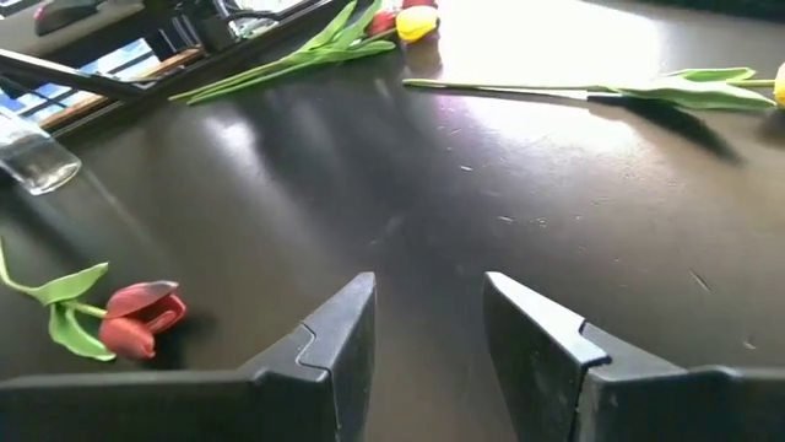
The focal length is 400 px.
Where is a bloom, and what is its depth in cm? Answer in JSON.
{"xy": [145, 307], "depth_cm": 24.1}
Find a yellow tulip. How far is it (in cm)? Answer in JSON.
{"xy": [418, 17], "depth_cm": 46.2}
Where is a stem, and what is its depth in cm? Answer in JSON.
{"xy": [82, 307], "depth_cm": 27.0}
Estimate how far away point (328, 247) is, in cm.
27.7
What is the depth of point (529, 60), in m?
0.380
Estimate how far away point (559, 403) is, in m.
0.068
